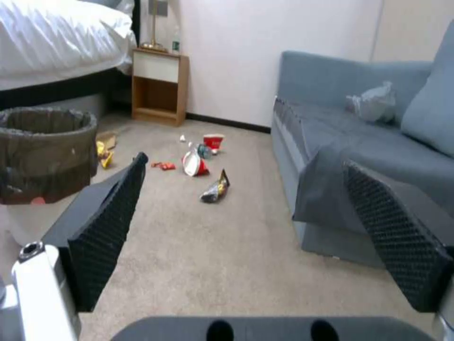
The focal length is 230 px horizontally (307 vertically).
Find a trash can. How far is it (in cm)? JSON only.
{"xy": [45, 158], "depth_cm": 55.8}
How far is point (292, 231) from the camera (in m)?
0.871
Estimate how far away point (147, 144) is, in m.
1.430
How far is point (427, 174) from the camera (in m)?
0.640
